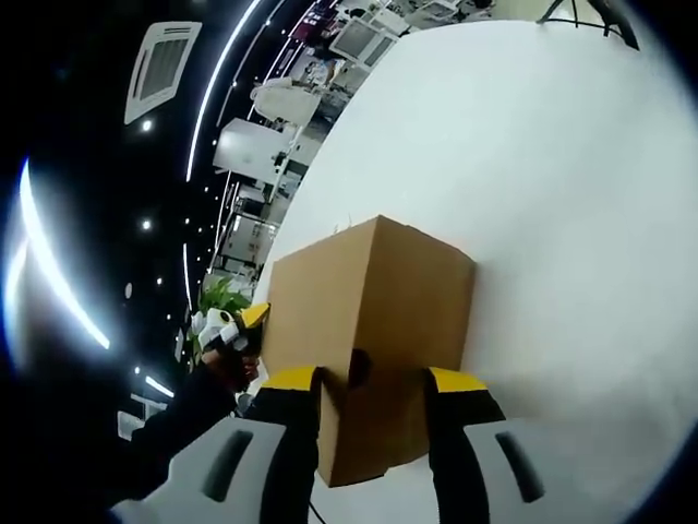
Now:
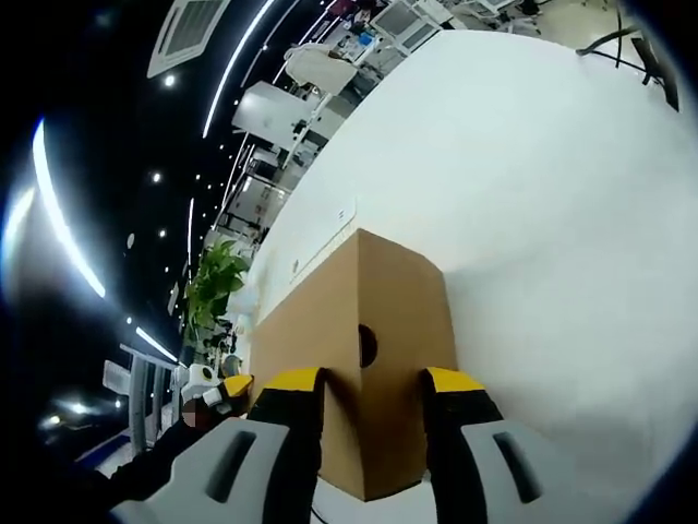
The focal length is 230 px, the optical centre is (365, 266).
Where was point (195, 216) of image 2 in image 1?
[190, 261]
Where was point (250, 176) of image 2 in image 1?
[238, 215]
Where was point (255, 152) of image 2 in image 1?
[240, 190]
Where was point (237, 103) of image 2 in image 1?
[215, 142]
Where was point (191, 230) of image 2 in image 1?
[188, 275]
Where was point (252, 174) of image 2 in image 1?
[240, 212]
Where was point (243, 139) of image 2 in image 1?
[227, 178]
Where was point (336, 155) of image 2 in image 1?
[322, 171]
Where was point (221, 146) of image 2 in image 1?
[206, 189]
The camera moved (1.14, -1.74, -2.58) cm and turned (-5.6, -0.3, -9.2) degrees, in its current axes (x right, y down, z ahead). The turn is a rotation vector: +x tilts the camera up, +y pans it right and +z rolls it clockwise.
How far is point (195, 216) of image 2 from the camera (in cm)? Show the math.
Match in image 1: (190, 261)
Lens distortion: too large to triangulate
Depth ≈ 479.1 cm
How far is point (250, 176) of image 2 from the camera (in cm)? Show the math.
Match in image 1: (238, 215)
Lens distortion: too large to triangulate
Depth ≈ 566.0 cm
